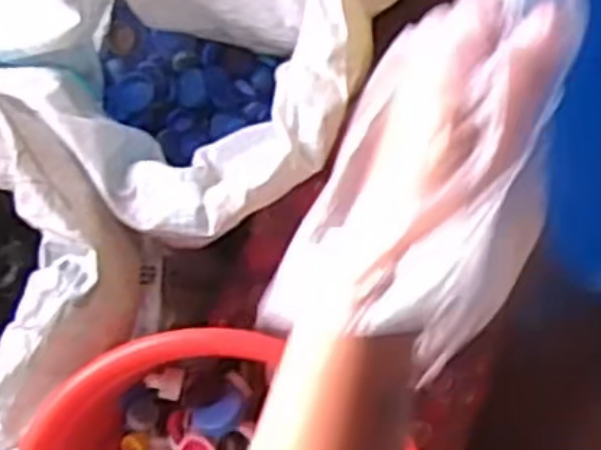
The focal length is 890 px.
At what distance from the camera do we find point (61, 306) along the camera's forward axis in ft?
2.607

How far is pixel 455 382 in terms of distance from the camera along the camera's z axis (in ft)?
3.046

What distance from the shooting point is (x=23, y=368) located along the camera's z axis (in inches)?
31.32

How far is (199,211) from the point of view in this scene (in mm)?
816

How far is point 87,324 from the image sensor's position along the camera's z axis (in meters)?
0.807

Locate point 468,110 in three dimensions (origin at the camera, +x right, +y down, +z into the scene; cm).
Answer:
(5.8, -3.9, 30.0)

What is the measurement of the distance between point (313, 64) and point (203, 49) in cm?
26.0

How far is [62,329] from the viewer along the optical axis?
0.799 meters

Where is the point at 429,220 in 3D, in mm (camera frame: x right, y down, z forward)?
(44, -2, 300)

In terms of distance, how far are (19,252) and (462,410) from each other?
485 millimetres

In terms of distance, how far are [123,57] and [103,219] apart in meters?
0.397

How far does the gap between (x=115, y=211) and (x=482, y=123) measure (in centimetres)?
58.4

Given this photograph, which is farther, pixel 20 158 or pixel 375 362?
pixel 20 158

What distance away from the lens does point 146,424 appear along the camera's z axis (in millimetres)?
881

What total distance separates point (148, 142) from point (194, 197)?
0.156m

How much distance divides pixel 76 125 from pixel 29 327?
197mm

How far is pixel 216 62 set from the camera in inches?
41.92

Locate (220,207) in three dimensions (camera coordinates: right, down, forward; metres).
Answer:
(-0.070, -0.016, 0.819)

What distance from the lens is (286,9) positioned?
890mm
